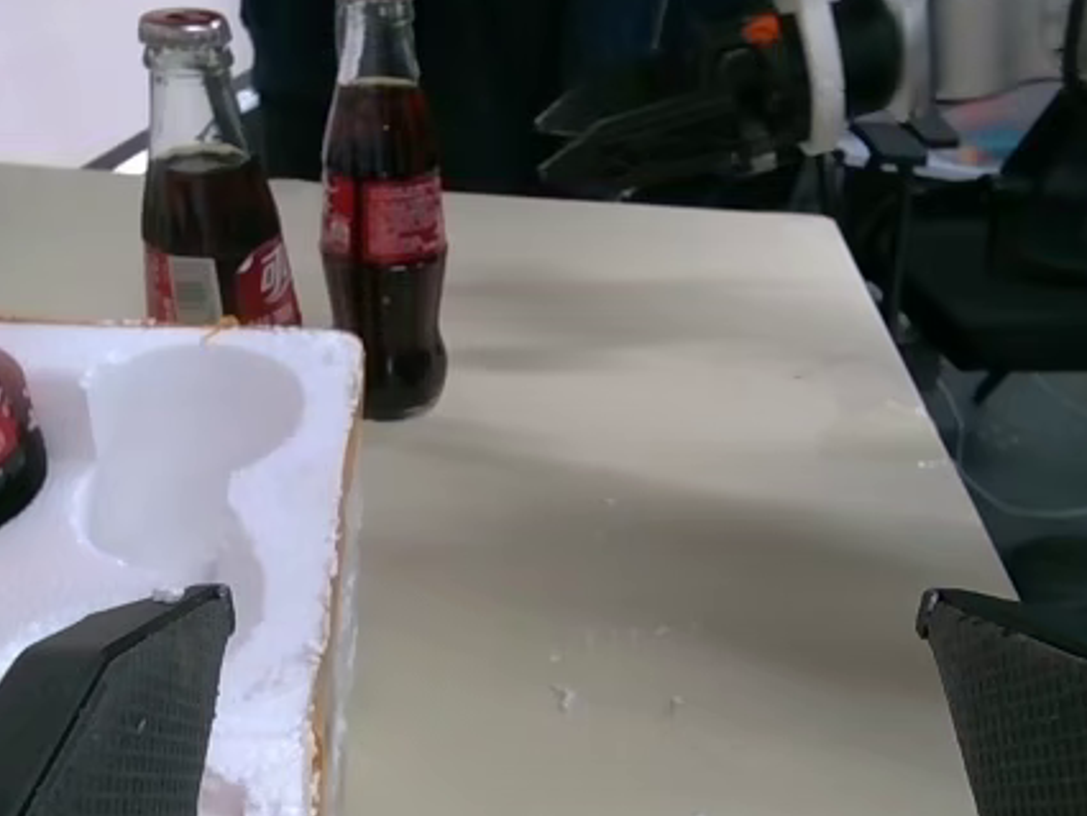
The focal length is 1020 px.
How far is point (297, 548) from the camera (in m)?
0.223
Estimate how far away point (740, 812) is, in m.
0.292
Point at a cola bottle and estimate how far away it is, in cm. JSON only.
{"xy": [379, 162], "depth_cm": 39.8}
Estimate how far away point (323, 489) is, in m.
0.240
